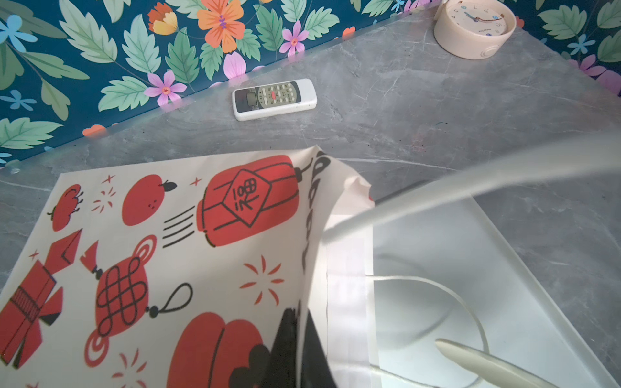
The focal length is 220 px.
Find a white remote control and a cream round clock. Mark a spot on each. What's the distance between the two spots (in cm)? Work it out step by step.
White remote control: pixel (285, 97), depth: about 34.4 cm
Cream round clock: pixel (475, 25), depth: about 39.6 cm
Difference in the image plane: about 37.5 cm
Depth difference = 39.6 - 34.4 = 5.2 cm
Distance = sqrt(difference in the image plane^2 + depth difference^2) = sqrt(37.5^2 + 5.2^2) = 37.9 cm
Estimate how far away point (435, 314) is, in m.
0.241
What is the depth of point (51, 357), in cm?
16.4
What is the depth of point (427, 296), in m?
0.248
